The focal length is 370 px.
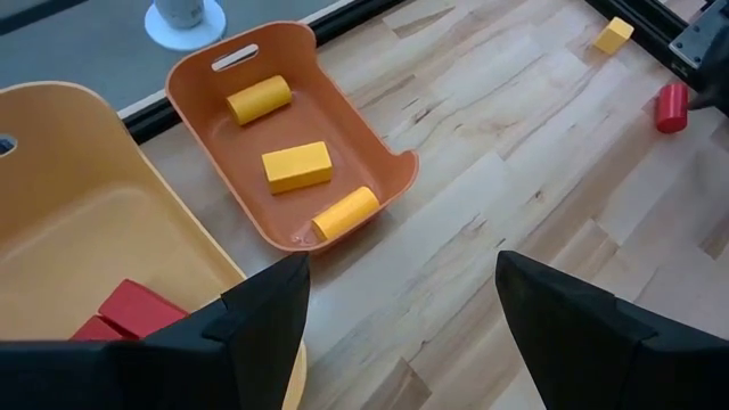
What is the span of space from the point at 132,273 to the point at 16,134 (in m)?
0.130

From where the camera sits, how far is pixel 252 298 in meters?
0.074

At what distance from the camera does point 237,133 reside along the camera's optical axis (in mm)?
376

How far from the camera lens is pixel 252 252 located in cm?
34.0

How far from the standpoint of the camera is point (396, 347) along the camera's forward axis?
0.328 meters

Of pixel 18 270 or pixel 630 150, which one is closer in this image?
pixel 18 270

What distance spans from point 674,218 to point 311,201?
42.2cm

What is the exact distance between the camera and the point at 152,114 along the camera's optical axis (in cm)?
35.6

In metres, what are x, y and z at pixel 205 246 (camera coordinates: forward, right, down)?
(0.311, -0.137, 0.032)

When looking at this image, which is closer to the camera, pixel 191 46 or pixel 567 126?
pixel 567 126

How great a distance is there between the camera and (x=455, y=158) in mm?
412

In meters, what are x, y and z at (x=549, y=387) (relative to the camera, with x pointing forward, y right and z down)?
(0.079, 0.039, 0.039)

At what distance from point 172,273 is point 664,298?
19.34 inches

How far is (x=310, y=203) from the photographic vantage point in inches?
14.30

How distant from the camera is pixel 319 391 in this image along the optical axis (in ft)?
1.000

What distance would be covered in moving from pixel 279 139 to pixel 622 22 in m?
0.492

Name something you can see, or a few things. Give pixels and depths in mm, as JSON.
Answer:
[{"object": "yellow bin", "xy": [68, 216], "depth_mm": 319}]

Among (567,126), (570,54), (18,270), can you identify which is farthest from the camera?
(570,54)
